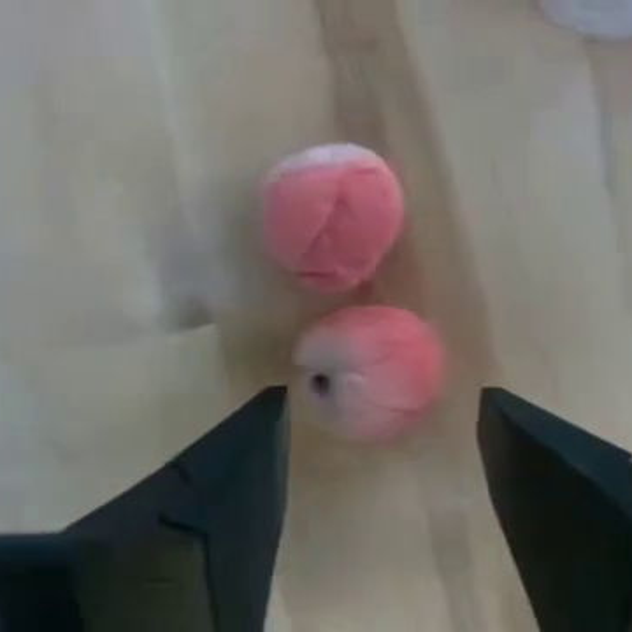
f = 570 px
side-to-side offset of the small pink fruit at 369,353 from fingertips
Use millimeters.
Answer: 7 mm to the left
vertical gripper-frame offset to the small pink fruit at 369,353 (millimeters)?
Answer: 11 mm up
